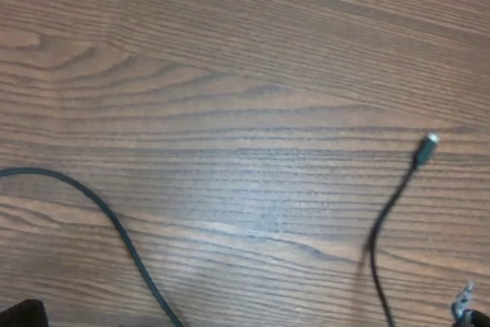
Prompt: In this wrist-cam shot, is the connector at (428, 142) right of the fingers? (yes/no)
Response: yes

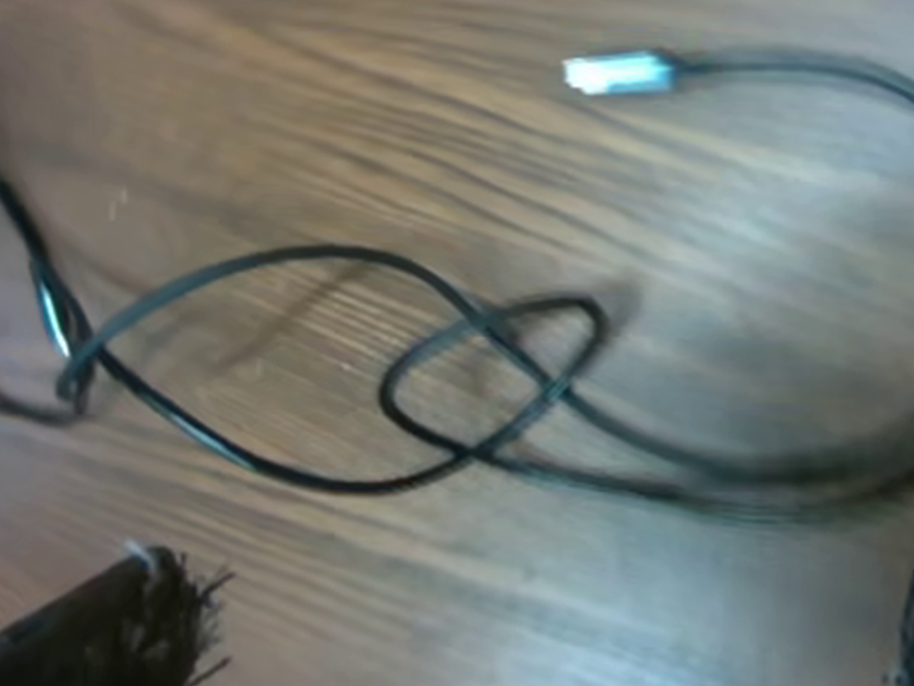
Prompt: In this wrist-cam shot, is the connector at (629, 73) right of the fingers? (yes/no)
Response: yes

